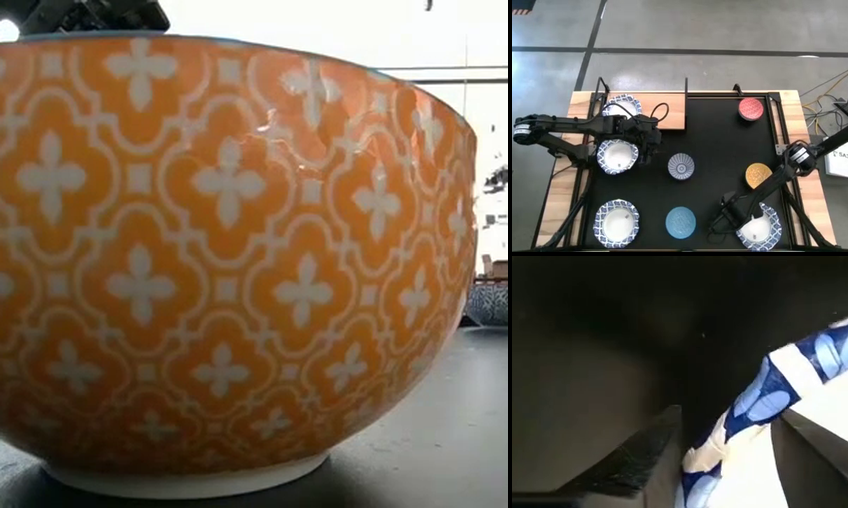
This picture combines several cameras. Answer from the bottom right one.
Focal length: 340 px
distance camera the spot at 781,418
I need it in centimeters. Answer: 9.2 cm.
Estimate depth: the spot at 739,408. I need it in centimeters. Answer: 8.7 cm.
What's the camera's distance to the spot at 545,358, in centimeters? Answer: 11.6 cm.
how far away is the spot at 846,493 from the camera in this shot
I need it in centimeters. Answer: 6.1 cm.
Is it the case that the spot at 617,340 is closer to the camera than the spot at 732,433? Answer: No.
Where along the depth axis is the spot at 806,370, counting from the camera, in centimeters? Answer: 8.1 cm.
